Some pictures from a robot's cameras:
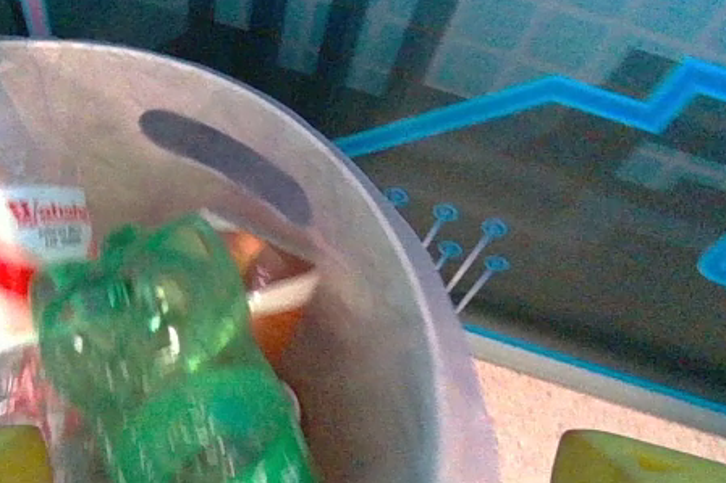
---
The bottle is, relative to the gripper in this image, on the left.
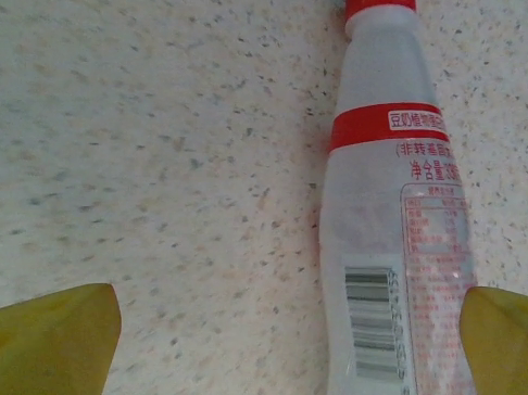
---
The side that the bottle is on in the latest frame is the right.
